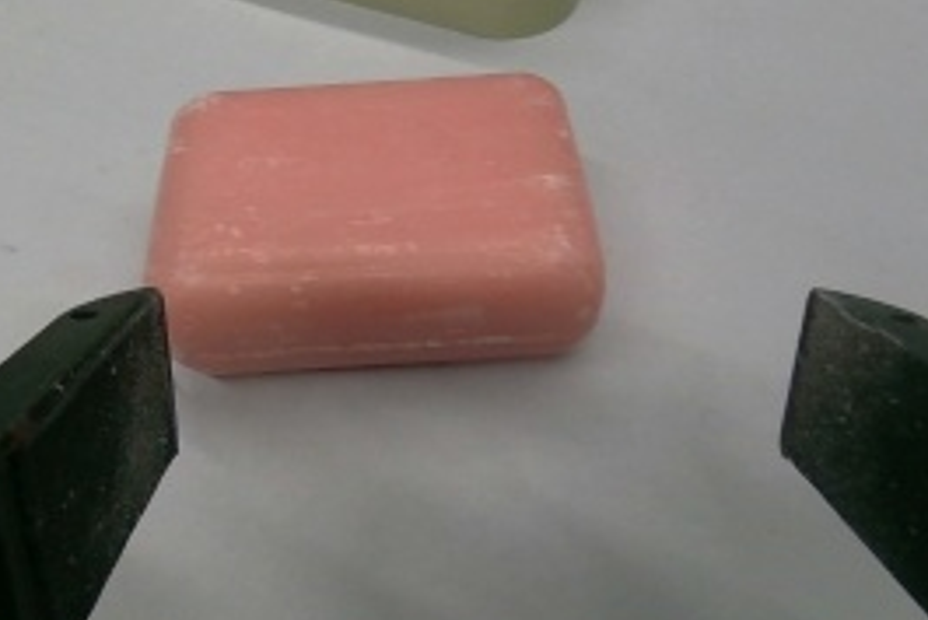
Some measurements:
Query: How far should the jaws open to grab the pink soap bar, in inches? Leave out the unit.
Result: 2.1
